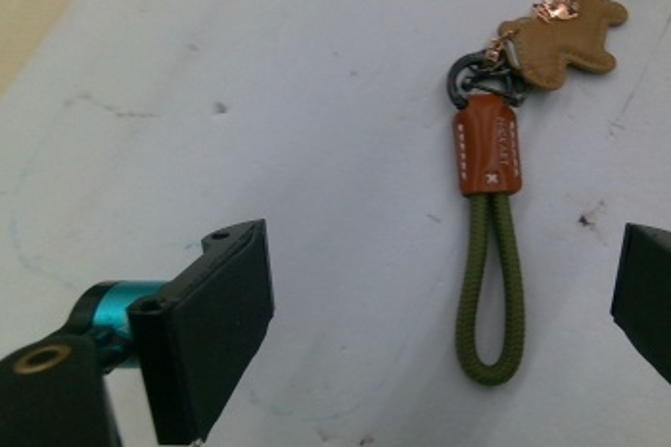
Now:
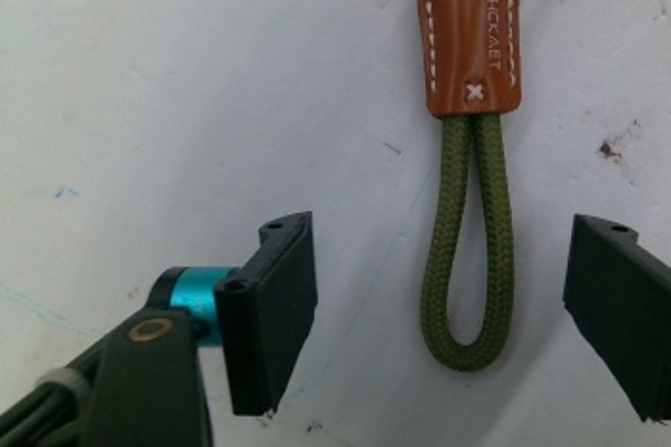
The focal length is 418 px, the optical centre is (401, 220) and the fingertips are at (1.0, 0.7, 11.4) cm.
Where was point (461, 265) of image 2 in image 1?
[484, 302]
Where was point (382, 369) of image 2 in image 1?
[423, 387]
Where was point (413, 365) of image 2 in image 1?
[448, 382]
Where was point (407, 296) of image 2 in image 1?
[444, 326]
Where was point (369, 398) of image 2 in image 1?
[412, 413]
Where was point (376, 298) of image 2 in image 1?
[420, 328]
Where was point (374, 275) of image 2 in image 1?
[419, 310]
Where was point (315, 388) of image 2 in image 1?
[368, 405]
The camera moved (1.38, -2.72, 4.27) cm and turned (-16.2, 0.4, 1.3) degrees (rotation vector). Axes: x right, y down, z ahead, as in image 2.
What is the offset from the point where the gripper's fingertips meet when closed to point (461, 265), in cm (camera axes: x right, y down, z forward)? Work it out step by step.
Match in image 1: (484, 302)
Lens distortion: small
Without the rotation = (484, 302) rotated by (16.2, -0.4, -1.3) degrees = (480, 181)
Parallax in y = 181 − 265 = -84 px
Pixels from centre = 181 − 220 = -39 px
Depth = (focal length × move down − pixels from centre × move ahead) ÷ parallax = (418 × (-2.72) − (-39) × 4.27) ÷ (-84) = (-1136.96 − (-166.53)) ÷ (-84) = -970.43 ÷ (-84) = 11.6 cm
Right of the camera = (x − centre x) × depth ÷ focal length = (461 − 401) × 11.6 ÷ 418 = 1.7 cm
Down from the camera = (y − centre y) × depth ÷ focal length = (265 − 220) × 11.6 ÷ 418 = 1.2 cm
From the fingertips = (right, down, depth) − fingertips = (1.7, 1.2, 11.6) − (1.0, 0.7, 11.4) = (0.7, 0.5, 0.2) cm
Between the fingers? yes
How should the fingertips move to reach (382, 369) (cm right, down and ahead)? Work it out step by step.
Match in image 1: (423, 387)
Lens distortion: small
Without the rotation = (423, 387) rotated by (16.2, -0.4, -1.3) degrees = (421, 260)
Parallax in y = 260 − 369 = -109 px
Pixels from centre = 260 − 220 = 40 px
Depth = (focal length × move down − pixels from centre × move ahead) ÷ parallax = (418 × (-2.72) − 40 × 4.27) ÷ (-109) = (-1136.96 − 170.8) ÷ (-109) = -1307.76 ÷ (-109) = 12.0 cm
Right of the camera = (x − centre x) × depth ÷ focal length = (382 − 401) × 12.0 ÷ 418 = -0.5 cm
Down from the camera = (y − centre y) × depth ÷ focal length = (369 − 220) × 12.0 ÷ 418 = 4.3 cm
From the fingertips = (right, down, depth) − fingertips = (-0.5, 4.3, 12.0) − (1.0, 0.7, 11.4) = (-1.5, 3.6, 0.6) cm
Between the fingers? no
